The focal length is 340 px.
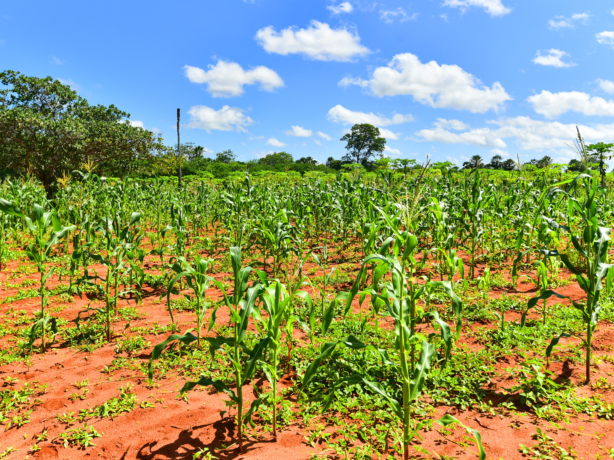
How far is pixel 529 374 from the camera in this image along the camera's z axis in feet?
8.72

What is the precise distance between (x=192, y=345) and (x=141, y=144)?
19296 millimetres

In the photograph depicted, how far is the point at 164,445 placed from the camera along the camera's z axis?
210cm

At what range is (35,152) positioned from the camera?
1648cm

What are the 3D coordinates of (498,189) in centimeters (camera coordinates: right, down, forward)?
(863, -183, 1525)

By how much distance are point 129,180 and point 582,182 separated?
12.4 meters

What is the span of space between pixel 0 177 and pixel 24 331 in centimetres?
2143

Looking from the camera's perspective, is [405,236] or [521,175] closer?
[405,236]

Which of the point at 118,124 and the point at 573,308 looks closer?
the point at 573,308

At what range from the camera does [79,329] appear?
11.7ft

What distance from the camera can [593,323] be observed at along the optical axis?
253cm

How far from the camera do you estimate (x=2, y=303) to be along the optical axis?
4344mm

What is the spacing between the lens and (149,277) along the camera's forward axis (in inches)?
193

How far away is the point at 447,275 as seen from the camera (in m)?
4.64

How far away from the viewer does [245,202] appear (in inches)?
278

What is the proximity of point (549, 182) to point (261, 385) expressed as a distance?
861 cm

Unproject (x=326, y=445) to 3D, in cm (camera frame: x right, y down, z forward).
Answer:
(12, 133, 210)

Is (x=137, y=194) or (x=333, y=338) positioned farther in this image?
(x=137, y=194)

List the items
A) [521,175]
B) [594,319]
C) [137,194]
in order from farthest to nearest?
1. [137,194]
2. [521,175]
3. [594,319]

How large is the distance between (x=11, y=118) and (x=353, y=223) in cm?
1750

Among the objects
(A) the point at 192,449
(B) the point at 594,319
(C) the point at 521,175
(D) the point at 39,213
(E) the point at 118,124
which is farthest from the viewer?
(E) the point at 118,124

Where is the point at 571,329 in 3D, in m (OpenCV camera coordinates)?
(2.72, 1.02, 3.47)

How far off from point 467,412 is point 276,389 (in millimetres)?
1356
